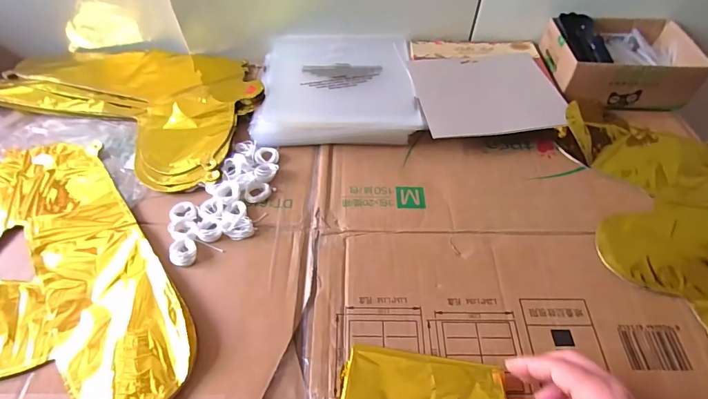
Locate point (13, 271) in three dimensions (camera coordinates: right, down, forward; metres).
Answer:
(-0.356, 0.075, 0.404)

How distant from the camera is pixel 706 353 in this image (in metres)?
0.36

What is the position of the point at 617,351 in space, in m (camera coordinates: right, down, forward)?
(0.245, 0.141, 0.359)

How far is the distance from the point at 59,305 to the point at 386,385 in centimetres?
33.2

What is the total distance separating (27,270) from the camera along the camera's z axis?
1.321 feet

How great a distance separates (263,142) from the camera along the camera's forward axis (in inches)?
19.59

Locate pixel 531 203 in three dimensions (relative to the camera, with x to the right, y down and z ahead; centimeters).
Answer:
(21.0, 0.5, 45.8)

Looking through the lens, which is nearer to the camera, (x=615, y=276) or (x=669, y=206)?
(x=615, y=276)

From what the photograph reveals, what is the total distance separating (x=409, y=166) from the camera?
0.49 m

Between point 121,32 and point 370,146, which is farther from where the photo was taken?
point 121,32

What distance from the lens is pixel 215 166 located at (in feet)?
1.55

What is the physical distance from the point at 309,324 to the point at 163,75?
1.677ft

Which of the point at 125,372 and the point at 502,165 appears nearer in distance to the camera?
the point at 125,372

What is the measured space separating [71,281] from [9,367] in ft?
0.28

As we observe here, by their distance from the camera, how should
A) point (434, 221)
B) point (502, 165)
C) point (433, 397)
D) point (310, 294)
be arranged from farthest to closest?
1. point (502, 165)
2. point (434, 221)
3. point (310, 294)
4. point (433, 397)

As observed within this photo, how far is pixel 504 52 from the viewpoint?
605 millimetres

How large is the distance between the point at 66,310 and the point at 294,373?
0.788 feet

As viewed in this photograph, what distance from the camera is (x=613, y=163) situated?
497mm

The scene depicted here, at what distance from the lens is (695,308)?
0.38 metres

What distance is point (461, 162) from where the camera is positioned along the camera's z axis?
49.9 centimetres

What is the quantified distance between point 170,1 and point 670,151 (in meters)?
0.74

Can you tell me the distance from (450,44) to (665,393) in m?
0.52

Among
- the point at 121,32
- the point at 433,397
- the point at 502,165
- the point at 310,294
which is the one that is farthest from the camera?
the point at 121,32
